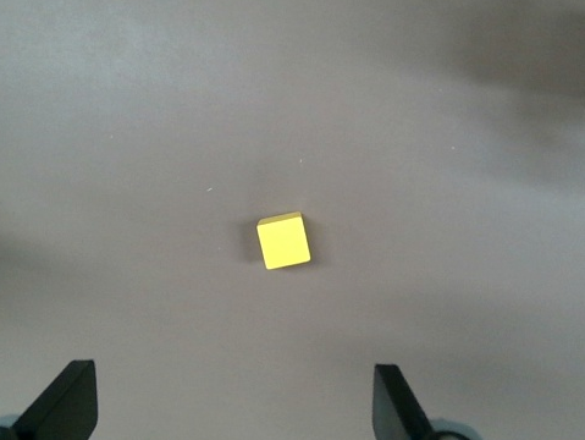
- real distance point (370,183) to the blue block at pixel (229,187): No blue block visible.
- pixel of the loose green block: Can't see any loose green block.
